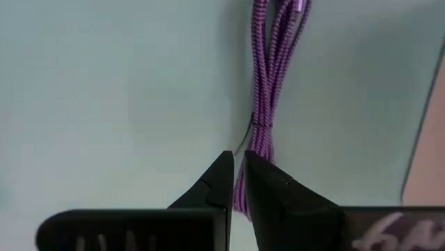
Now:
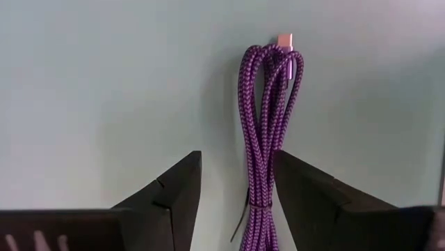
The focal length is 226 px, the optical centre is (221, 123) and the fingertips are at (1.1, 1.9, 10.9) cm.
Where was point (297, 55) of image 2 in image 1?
out of view
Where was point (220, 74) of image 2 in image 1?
[235, 10]
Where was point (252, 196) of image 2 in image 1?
[256, 117]
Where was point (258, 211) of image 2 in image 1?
[260, 130]
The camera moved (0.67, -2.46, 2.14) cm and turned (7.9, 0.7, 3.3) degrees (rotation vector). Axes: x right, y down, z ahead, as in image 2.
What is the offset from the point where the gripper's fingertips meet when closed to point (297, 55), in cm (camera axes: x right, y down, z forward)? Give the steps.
Match in image 1: out of view, so can't triangulate
Estimated depth ≈ 12.0 cm
Right of the camera = (x - centre x) × depth / focal length = (297 - 221) × 12.0 / 226 = 4.0 cm
Down from the camera = (y - centre y) × depth / focal length = (55 - 123) × 12.0 / 226 = -3.6 cm
From the fingertips = (right, down, depth) - fingertips = (4.0, -3.6, 12.0) - (1.1, 1.9, 10.9) = (2.9, -5.5, 1.1) cm
Between the fingers? no
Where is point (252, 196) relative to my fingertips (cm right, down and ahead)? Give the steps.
Match in image 1: (256, 117)
Lens distortion: small
Without the rotation = (256, 117) rotated by (-7.9, -0.7, -3.3) degrees = (254, 146)
Shift in y = 146 - 196 = -50 px
Pixels from centre = 146 - 123 = 23 px
Depth = (focal length × move down - pixels from centre × move ahead) / shift = (226 × (-2.46) - 23 × 2.14) / (-50) = (-555.96 - 49.22) / (-50) = -605.18 / (-50) = 12.1 cm
Right of the camera = (x - centre x) × depth / focal length = (252 - 221) × 12.1 / 226 = 1.7 cm
Down from the camera = (y - centre y) × depth / focal length = (196 - 123) × 12.1 / 226 = 3.9 cm
From the fingertips = (right, down, depth) - fingertips = (1.7, 3.9, 12.1) - (1.1, 1.9, 10.9) = (0.6, 2.0, 1.2) cm
Between the fingers? no
